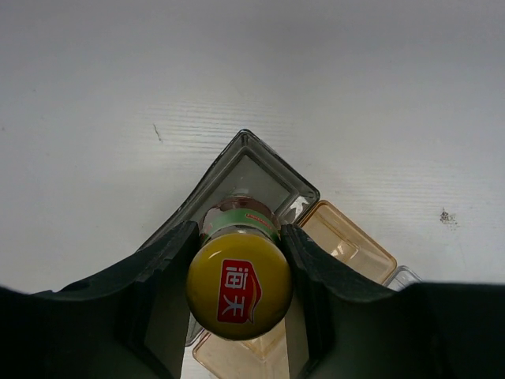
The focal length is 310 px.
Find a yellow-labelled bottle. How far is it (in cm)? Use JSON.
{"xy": [239, 286], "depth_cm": 9.3}
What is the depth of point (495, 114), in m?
0.298
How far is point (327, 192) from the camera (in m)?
0.298
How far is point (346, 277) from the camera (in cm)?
8.1
